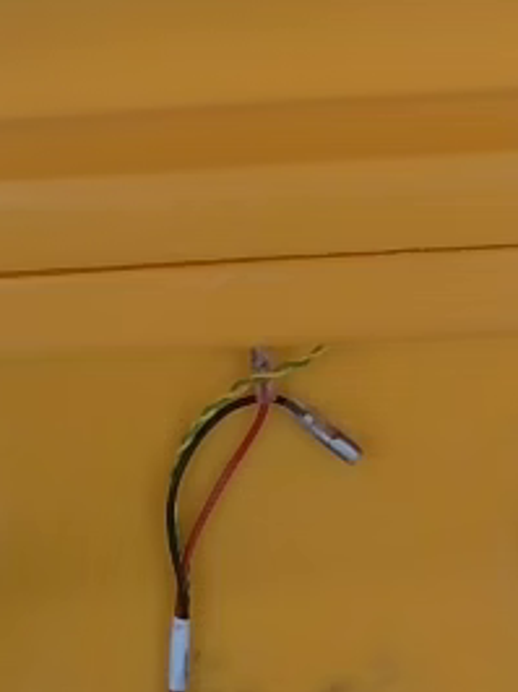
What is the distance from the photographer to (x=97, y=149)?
0.20 meters

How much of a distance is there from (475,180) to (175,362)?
0.325ft

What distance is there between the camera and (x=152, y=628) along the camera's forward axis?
26.3cm

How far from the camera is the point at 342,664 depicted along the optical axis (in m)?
0.26

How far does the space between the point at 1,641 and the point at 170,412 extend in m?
0.08

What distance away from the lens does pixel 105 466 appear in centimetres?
25.1

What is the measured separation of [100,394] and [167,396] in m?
0.02

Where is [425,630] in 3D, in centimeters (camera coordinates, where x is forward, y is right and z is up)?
(26.0, 4.3, -7.4)

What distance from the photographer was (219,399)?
242 mm

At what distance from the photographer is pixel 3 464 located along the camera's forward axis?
0.25 meters

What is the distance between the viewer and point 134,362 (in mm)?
243

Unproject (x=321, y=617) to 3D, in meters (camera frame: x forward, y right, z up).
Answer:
(0.260, 0.016, -0.070)

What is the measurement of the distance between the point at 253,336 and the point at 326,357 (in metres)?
0.07

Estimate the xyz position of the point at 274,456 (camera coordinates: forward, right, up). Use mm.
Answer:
(248, 4, -27)

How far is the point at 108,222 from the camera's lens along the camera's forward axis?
0.557 feet

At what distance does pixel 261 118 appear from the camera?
216mm
